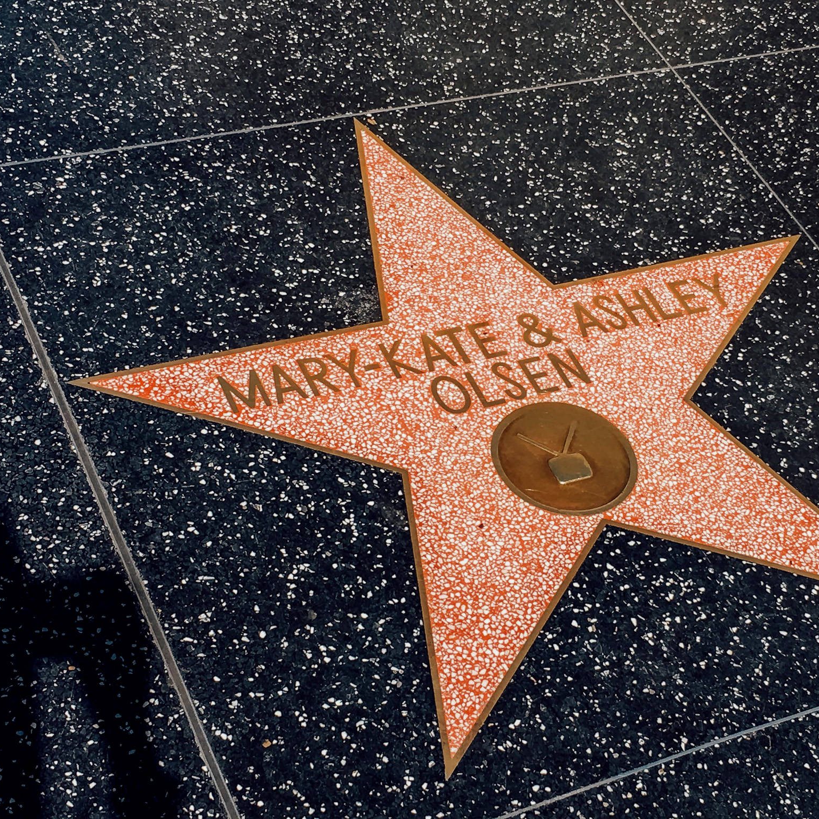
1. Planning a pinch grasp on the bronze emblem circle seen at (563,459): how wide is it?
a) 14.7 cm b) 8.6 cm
a
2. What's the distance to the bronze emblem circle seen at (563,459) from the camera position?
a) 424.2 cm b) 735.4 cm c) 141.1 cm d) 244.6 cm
c
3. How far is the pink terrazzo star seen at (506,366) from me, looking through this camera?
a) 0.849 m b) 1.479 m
b
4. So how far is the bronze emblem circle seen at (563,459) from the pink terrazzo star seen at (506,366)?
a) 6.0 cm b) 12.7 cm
b
